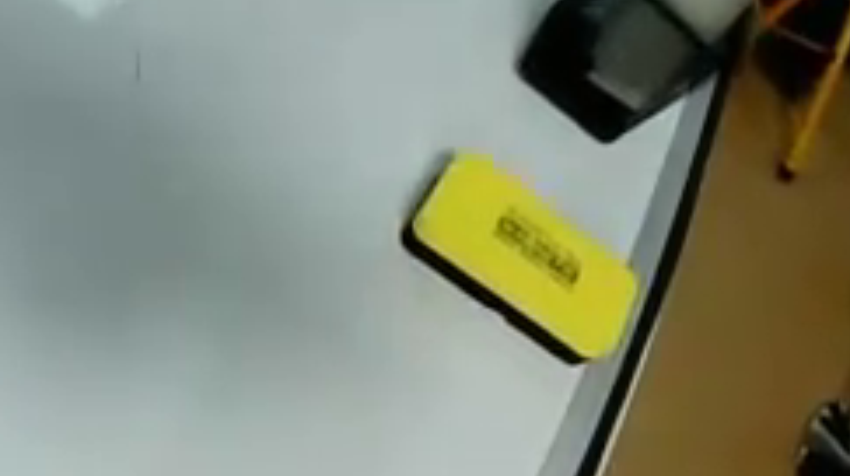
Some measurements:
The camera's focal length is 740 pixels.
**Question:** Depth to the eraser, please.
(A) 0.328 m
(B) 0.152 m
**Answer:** A

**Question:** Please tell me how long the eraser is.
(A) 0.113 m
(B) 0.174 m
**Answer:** A

